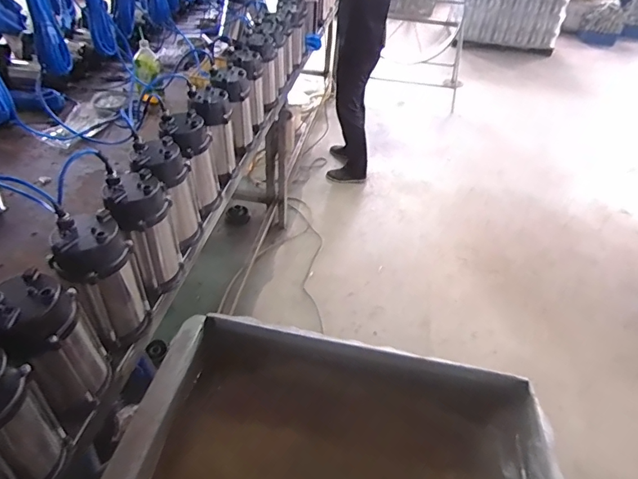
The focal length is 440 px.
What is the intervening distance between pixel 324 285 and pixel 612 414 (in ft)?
4.12

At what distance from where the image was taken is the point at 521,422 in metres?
0.88

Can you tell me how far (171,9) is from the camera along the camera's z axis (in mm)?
1559

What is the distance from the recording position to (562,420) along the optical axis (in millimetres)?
1677

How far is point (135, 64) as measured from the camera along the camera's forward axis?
1.55 meters

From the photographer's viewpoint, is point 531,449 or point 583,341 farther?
point 583,341

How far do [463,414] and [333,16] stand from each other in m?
2.34

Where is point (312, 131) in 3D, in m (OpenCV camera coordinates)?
(-0.044, -0.711, 2.899)

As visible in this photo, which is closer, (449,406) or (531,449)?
(531,449)

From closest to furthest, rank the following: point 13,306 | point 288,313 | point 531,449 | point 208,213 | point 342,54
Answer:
point 13,306, point 531,449, point 208,213, point 288,313, point 342,54

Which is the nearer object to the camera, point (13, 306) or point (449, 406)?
point (13, 306)

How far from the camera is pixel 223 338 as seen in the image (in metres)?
0.98

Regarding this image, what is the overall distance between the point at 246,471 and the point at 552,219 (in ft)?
7.25

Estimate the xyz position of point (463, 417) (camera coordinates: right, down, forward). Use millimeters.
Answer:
(304, 374, 934)

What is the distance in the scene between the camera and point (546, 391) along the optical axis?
1746 mm

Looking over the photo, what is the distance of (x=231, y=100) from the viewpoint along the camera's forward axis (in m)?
1.24

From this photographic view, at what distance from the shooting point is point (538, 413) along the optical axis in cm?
85.1

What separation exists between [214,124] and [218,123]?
1.0 cm

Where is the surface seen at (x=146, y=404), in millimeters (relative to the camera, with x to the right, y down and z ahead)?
(-315, 301, 802)

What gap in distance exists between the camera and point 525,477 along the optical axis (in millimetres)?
836

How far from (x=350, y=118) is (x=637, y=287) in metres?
1.69

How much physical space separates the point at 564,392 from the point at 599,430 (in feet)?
0.54

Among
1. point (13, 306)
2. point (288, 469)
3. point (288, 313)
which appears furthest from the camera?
point (288, 313)
